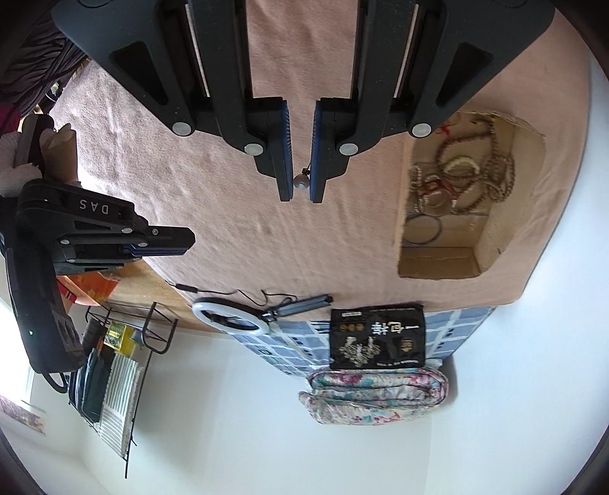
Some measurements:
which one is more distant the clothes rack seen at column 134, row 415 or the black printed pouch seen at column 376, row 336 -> That would be the clothes rack.
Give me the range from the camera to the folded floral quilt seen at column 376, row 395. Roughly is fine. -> Close to 94 centimeters.
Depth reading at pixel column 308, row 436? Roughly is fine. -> Close to 124 centimeters.
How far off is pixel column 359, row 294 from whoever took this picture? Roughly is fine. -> It's 51 centimeters away.
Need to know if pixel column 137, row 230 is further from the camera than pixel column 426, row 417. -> No
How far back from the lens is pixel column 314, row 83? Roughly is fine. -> Around 20 centimeters.
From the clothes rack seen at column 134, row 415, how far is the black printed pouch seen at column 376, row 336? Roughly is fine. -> That's roughly 201 centimeters.
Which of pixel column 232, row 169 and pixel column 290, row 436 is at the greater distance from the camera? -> Looks like pixel column 290, row 436.
